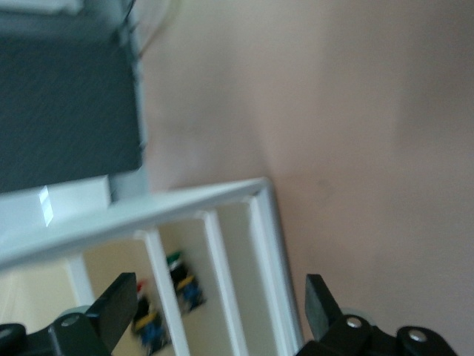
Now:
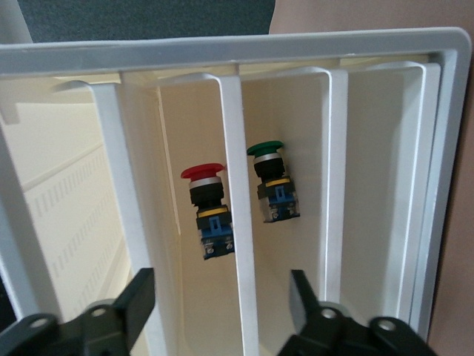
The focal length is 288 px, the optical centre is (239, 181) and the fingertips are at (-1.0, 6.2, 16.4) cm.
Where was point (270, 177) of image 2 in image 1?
[179, 280]
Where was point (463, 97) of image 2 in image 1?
[275, 206]
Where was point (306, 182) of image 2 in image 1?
[204, 274]
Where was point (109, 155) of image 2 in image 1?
[79, 295]
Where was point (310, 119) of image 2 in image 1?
[199, 235]
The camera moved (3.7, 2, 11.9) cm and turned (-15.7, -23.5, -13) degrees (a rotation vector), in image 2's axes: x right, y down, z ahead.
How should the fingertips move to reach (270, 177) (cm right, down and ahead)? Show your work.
In image 1: (179, 280)
Lens distortion: small
Corrected for the turn = (179, 280) rotated by (15.7, 23.5, 13) degrees = (288, 195)
Parallax in x = 288 - 270 = 18 px
Pixels from centre = 288 - 239 = 49 px
Depth = (focal length × move right - pixels from centre × move ahead) / parallax = (288 × 3.7 - 49 × 11.9) / 18 = (1065.6 - 583.1) / 18 = 482.5 / 18 = 26.8 cm
Right of the camera = (x - centre x) × depth / focal length = (270 - 239) × 26.8 / 288 = 2.9 cm
Down from the camera = (y - centre y) × depth / focal length = (177 - 181) × 26.8 / 288 = -0.4 cm
Offset = (right, down, depth) - fingertips = (2.9, -0.4, 26.8) - (-1.0, 6.2, 16.4) = (3.9, -6.6, 10.4) cm
Between the fingers? no
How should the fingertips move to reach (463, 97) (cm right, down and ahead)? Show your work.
In image 1: (275, 206)
Lens distortion: small
Corrected for the turn = (275, 206) rotated by (15.7, 23.5, 13) degrees = (412, 148)
Parallax in x = 412 - 463 = -51 px
Pixels from centre = 412 - 239 = 173 px
Depth = (focal length × move right - pixels from centre × move ahead) / parallax = (288 × 3.7 - 173 × 11.9) / (-51) = (1065.6 - 2058.7) / (-51) = -993.1 / (-51) = 19.5 cm
Right of the camera ≈ 15.4 cm
Down from the camera ≈ -5.7 cm
Offset = (right, down, depth) - fingertips = (15.4, -5.7, 19.5) - (-1.0, 6.2, 16.4) = (16.4, -11.9, 3.1) cm
Between the fingers? no
